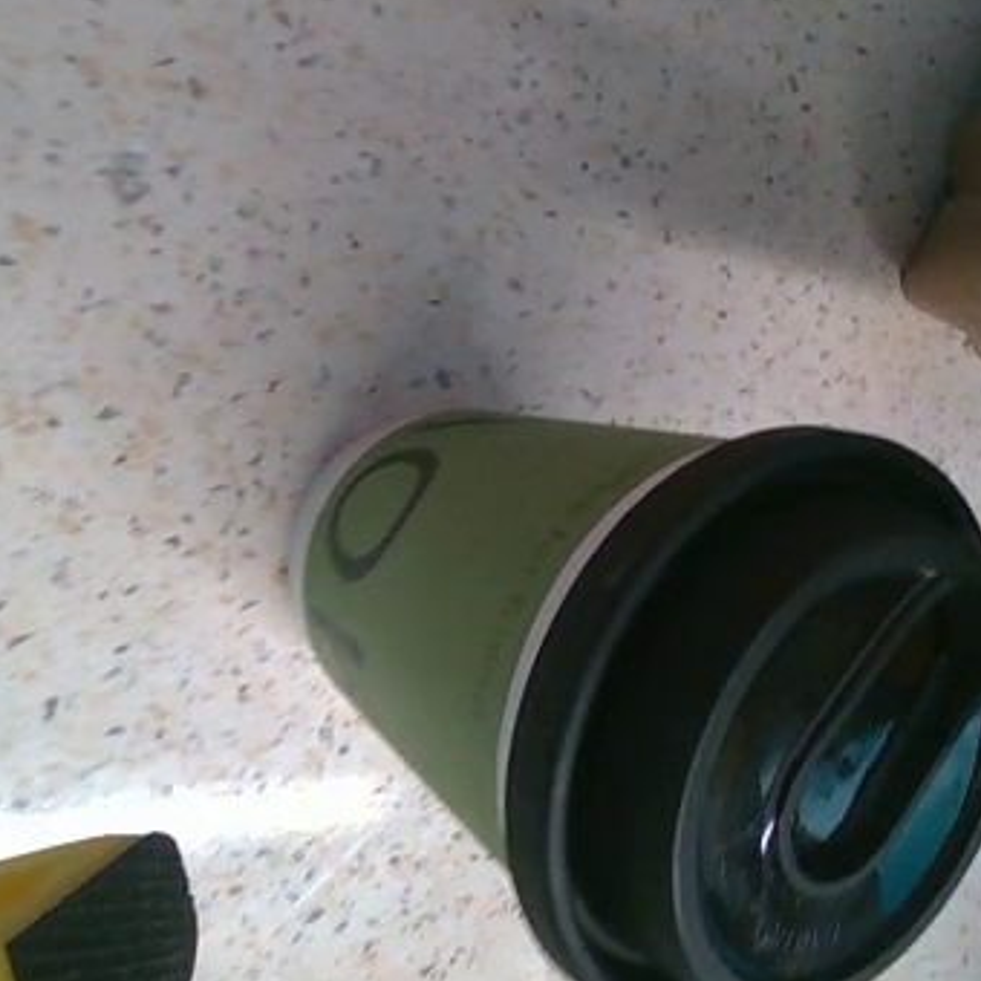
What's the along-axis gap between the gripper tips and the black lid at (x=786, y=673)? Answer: 4.6cm along the approach axis.
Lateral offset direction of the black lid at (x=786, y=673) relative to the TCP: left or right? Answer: Should be right.
